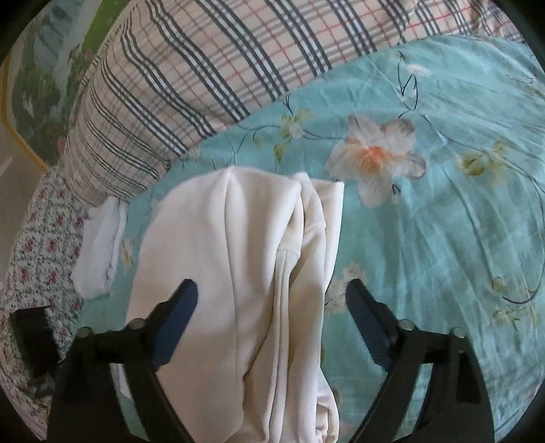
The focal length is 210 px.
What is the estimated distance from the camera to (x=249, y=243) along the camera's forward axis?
0.553 feet

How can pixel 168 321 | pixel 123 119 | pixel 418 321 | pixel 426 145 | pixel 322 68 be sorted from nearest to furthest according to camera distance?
1. pixel 168 321
2. pixel 418 321
3. pixel 426 145
4. pixel 322 68
5. pixel 123 119

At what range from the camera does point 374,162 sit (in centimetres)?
17.6

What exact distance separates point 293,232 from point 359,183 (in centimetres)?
8.1

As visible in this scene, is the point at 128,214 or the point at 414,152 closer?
the point at 414,152

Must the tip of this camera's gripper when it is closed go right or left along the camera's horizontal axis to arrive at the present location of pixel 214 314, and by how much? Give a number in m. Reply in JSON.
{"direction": "left", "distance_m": 0.045}

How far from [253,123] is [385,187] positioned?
0.740ft

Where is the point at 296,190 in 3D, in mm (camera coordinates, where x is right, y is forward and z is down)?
(22, 169, -28)

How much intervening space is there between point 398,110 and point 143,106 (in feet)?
1.388

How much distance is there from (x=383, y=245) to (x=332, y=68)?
0.875ft

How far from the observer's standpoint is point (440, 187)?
0.126m

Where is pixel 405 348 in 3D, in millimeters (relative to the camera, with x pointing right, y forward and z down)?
(48, 53, 44)

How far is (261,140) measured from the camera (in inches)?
11.46

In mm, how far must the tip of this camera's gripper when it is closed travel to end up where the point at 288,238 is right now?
45

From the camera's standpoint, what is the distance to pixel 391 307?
11.8 cm

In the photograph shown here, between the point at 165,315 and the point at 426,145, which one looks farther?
the point at 426,145

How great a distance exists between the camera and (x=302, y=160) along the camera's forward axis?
0.787 ft

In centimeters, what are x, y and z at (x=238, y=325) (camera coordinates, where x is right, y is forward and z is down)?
(-2.4, 14.4, 7.6)

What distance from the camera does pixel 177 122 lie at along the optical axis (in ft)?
1.133

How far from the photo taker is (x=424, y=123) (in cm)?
15.0

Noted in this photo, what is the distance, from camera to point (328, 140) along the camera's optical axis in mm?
222

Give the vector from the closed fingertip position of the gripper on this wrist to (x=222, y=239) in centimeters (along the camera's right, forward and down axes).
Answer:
(-4.2, 4.8, -2.3)

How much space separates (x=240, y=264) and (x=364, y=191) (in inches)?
4.95

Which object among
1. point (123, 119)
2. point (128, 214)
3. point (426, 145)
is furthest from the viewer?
point (128, 214)

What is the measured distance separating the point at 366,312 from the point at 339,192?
0.402 ft

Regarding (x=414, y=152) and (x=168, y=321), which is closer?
(x=168, y=321)

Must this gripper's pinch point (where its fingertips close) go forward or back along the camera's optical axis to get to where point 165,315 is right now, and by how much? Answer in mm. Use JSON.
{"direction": "back", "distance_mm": 54}
